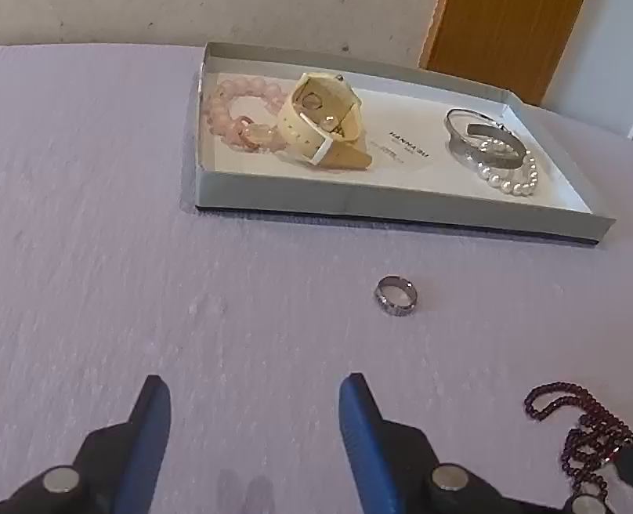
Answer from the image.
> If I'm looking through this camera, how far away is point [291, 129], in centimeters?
29.0
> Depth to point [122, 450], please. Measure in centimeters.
8.2
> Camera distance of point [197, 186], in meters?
0.243
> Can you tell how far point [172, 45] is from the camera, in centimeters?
43.3
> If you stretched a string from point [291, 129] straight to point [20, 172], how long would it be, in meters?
0.169
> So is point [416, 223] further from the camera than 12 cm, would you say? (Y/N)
Y
